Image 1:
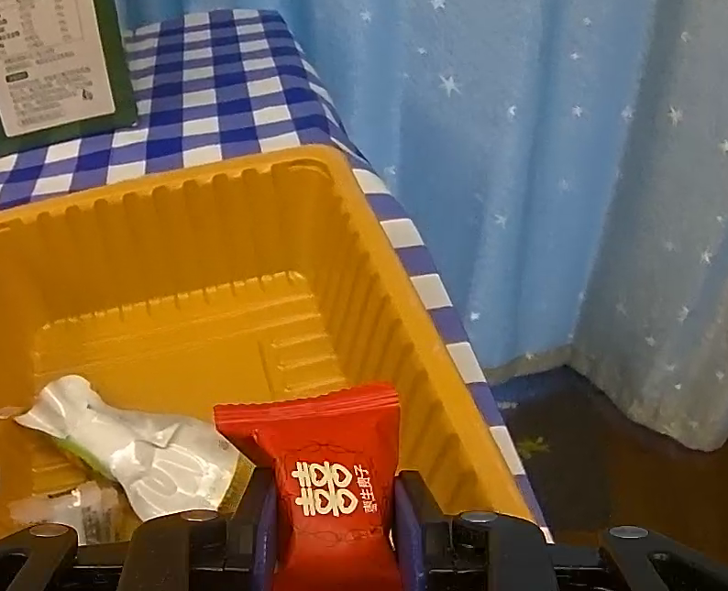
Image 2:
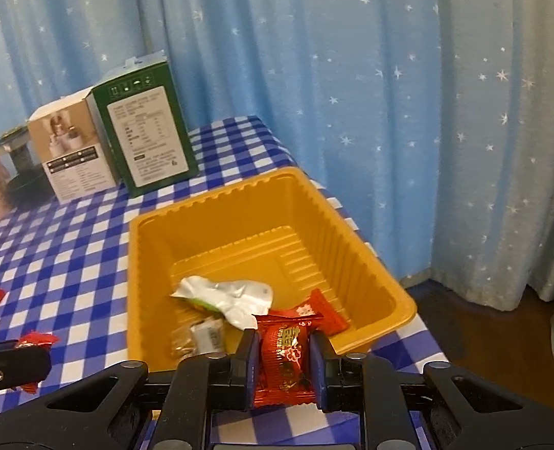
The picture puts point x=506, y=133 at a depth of 827 millimetres.
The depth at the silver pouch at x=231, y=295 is 352 millimetres.
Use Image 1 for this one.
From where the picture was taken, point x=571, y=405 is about 1242 millimetres away.
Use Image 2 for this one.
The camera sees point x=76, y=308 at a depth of 415 millimetres.
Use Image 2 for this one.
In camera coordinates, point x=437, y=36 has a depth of 781 millimetres.
